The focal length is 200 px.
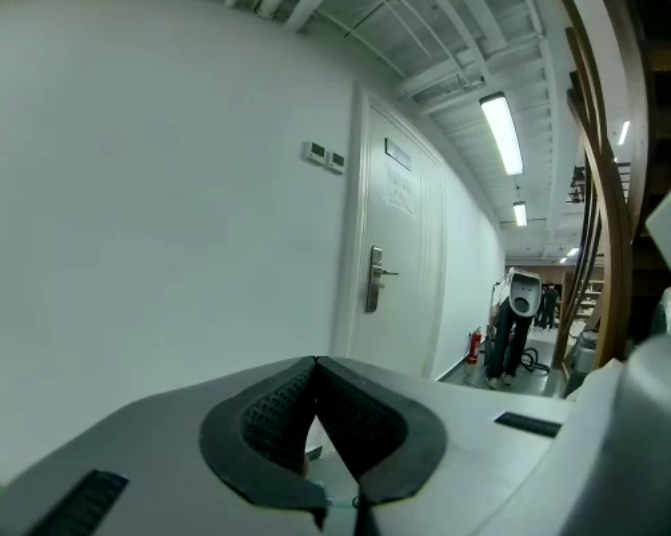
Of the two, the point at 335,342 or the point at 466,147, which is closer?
the point at 335,342

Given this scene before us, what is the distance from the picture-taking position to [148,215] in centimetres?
47.7

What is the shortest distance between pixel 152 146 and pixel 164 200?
210 mm

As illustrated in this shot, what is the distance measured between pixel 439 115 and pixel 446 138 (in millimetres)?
359

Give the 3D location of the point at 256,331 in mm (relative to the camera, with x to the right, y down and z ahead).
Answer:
(-305, 252, 735)

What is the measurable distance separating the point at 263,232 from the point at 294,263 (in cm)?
18.4

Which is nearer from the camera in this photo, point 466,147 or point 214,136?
point 214,136

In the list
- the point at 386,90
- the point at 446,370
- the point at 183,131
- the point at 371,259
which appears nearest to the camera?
the point at 183,131

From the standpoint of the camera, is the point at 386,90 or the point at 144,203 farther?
the point at 386,90

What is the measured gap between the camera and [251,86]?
660 mm

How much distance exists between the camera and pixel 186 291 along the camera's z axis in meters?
0.565

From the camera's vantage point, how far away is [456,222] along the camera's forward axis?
2.169 metres

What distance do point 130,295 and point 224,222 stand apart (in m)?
0.406

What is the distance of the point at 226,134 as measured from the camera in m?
0.622

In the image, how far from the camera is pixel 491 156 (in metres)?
2.370

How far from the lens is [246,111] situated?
66.1 centimetres

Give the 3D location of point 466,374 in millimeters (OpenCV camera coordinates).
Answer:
(1789, 1433, 2347)

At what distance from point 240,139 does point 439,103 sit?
1812 millimetres

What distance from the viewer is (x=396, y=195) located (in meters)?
1.342

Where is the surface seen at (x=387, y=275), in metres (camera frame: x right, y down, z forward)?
(0.335, 0.048, 1.287)

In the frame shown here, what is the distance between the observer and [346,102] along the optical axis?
1.029m

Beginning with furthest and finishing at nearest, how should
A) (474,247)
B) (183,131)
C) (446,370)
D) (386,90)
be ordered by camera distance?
(474,247) > (446,370) > (386,90) > (183,131)

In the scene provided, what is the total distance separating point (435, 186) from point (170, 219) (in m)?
2.064
